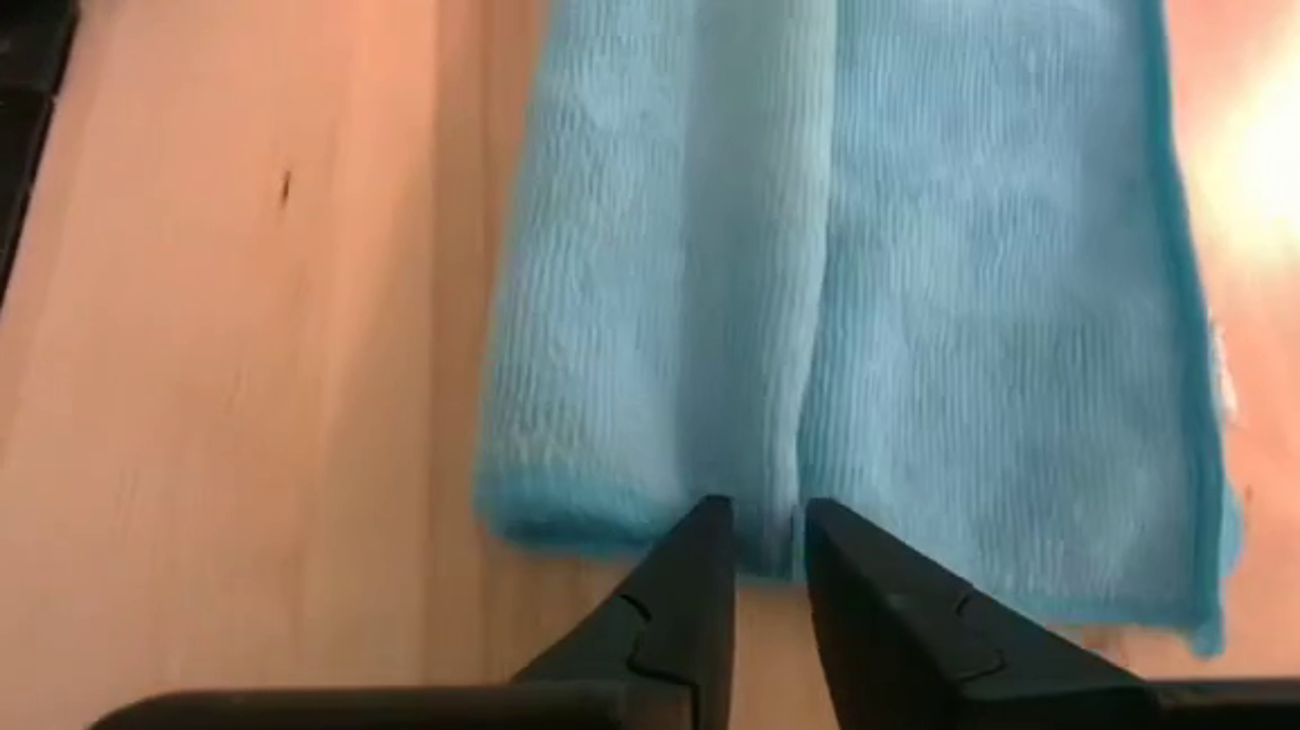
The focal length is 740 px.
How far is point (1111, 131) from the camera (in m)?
0.151
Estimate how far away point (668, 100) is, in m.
0.140
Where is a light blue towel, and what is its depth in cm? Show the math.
Position in the image: (848, 300)
Endpoints: (512, 236), (1206, 329)
Size in the image = sqrt((1206 - 512)**2 + (329 - 236)**2) = 700 px
True size ~ 12.9 cm
Distance from the camera = focal length * true size / size in the image = 740 * 12.9 / 700 = 13.6 cm
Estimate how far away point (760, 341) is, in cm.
12.2
